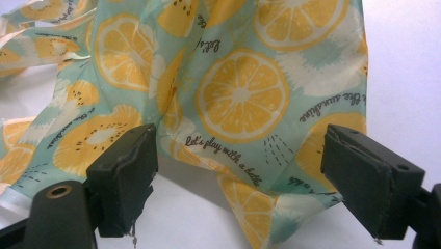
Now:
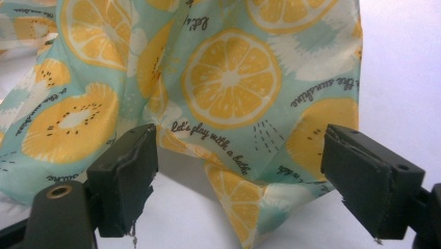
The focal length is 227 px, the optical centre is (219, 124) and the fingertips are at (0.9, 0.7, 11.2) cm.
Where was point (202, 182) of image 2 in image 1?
[216, 192]
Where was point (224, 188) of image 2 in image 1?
[236, 198]
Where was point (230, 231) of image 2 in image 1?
[244, 241]
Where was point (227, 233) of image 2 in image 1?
[241, 242]
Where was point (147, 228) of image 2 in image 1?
[161, 237]
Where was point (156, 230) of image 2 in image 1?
[170, 239]
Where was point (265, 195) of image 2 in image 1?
[277, 205]
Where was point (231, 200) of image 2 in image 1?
[244, 210]
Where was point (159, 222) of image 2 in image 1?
[173, 231]
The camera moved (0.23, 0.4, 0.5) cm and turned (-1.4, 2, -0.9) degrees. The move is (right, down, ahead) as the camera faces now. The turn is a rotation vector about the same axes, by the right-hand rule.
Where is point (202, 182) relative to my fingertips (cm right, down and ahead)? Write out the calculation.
Same point in image 1: (216, 192)
Lens distortion: small
Without the rotation = (216, 192) rotated by (1.4, -2, 0.9) degrees = (207, 186)
Parallax in x = 207 - 202 = 5 px, too small to triangulate
Depth ~ 15.8 cm
Right of the camera = (x - centre x) * depth / focal length = (202 - 219) * 15.8 / 227 = -1.2 cm
Down from the camera = (y - centre y) * depth / focal length = (182 - 124) * 15.8 / 227 = 4.0 cm
Offset = (right, down, depth) - fingertips = (-1.2, 4.0, 15.8) - (0.9, 0.7, 11.2) = (-2.1, 3.3, 4.6) cm
Would the fingertips close on that exact spot? no
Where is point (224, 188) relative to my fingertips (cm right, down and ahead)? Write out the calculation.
Same point in image 1: (236, 198)
Lens distortion: small
Without the rotation = (236, 198) rotated by (1.4, -2, 0.9) degrees = (227, 192)
Parallax in y = 192 - 188 = 4 px, too small to triangulate
Depth ~ 11.9 cm
Right of the camera = (x - centre x) * depth / focal length = (224 - 219) * 11.9 / 227 = 0.3 cm
Down from the camera = (y - centre y) * depth / focal length = (188 - 124) * 11.9 / 227 = 3.4 cm
Offset = (right, down, depth) - fingertips = (0.3, 3.4, 11.9) - (0.9, 0.7, 11.2) = (-0.6, 2.7, 0.7) cm
Would the fingertips close on that exact spot? no
